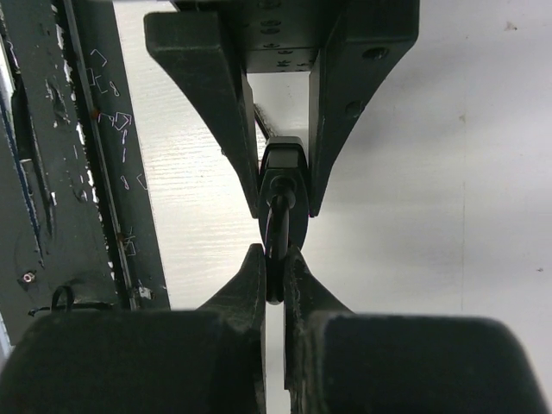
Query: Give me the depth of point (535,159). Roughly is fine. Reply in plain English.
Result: Approximately 0.23 metres.
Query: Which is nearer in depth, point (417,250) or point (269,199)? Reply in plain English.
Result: Point (269,199) sits closer.
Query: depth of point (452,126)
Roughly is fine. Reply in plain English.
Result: 0.23 metres.
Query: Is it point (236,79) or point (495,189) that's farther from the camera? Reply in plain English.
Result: Point (495,189), by depth.
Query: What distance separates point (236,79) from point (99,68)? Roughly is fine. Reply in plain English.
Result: I get 0.21 metres.
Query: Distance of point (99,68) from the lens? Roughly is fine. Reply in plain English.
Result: Roughly 0.27 metres.
